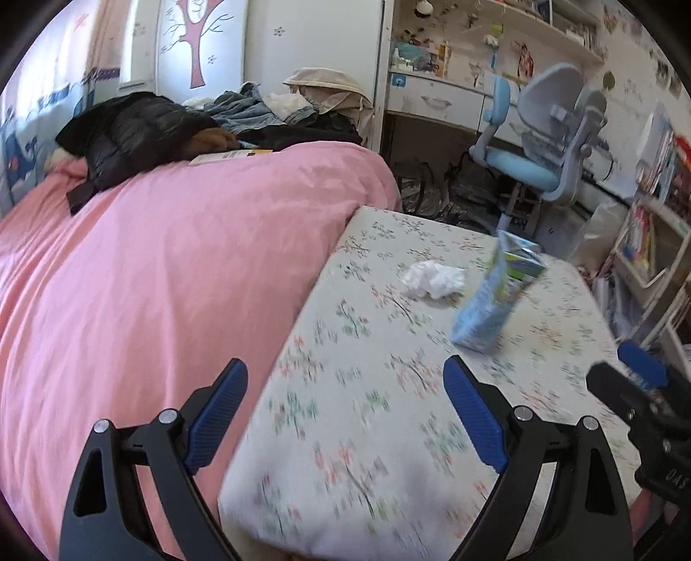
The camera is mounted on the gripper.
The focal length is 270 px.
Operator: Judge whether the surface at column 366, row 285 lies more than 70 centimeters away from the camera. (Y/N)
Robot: N
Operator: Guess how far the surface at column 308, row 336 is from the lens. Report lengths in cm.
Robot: Around 24.9 centimeters.
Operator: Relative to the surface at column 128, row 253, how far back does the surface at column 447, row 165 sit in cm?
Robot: About 117.9 centimeters.
